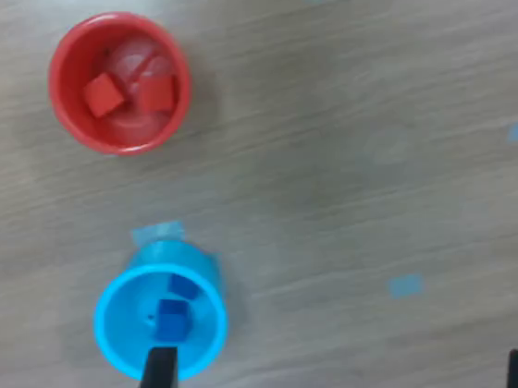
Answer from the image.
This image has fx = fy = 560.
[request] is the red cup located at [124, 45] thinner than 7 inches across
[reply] yes
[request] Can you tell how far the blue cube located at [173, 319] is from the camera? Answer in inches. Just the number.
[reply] 18.6
